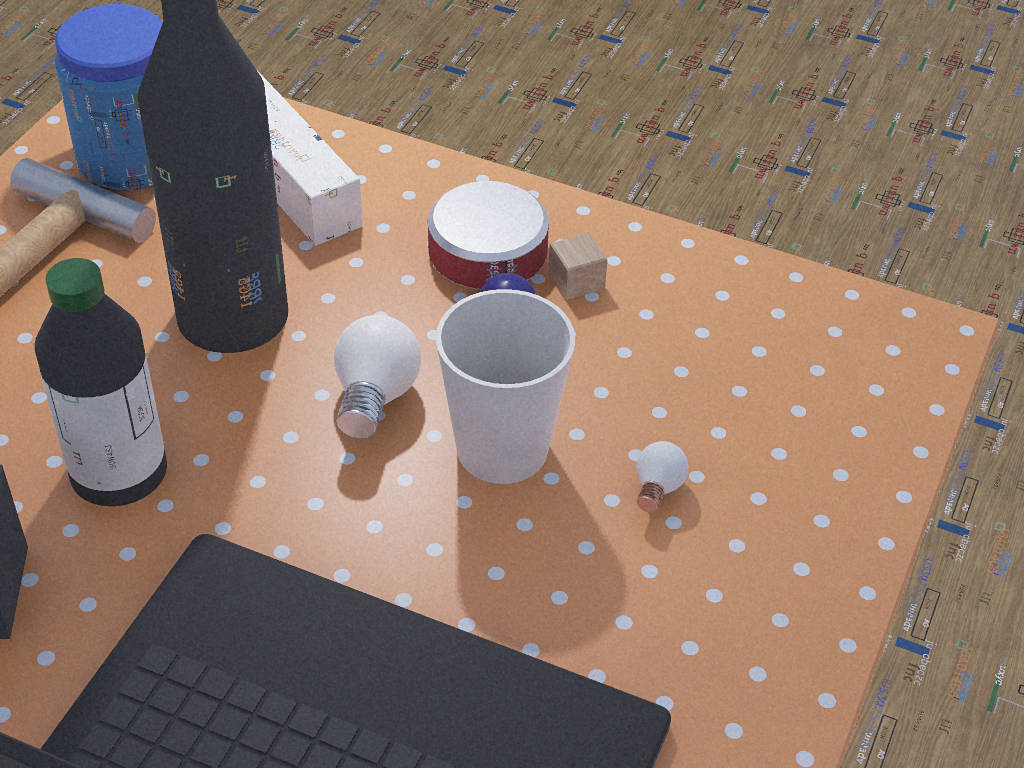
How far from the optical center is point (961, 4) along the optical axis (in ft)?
8.467

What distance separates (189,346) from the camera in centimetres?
109.5

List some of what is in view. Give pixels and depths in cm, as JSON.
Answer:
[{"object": "bottle", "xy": [99, 389], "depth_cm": 92.5}, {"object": "bulb", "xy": [659, 473], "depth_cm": 99.4}]

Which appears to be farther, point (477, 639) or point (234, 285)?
point (234, 285)

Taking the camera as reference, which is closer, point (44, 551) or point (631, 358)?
point (44, 551)

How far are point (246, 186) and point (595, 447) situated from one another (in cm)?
27.3

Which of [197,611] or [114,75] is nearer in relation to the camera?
[197,611]

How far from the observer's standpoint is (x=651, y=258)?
1166mm

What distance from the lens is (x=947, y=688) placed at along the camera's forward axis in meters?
1.704

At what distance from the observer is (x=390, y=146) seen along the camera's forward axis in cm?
124.7

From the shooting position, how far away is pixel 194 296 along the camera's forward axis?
105.8 cm

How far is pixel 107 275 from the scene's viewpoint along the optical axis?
1.141m

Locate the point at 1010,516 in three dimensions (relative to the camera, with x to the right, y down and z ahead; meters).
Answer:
(0.571, 0.152, 1.866)

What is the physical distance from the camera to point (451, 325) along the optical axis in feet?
3.227

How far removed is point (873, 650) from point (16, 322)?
602 millimetres

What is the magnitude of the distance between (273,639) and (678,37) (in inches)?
69.38

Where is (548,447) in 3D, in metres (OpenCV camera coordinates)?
(0.023, 0.040, 1.021)

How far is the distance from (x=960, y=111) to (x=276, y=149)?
1492mm
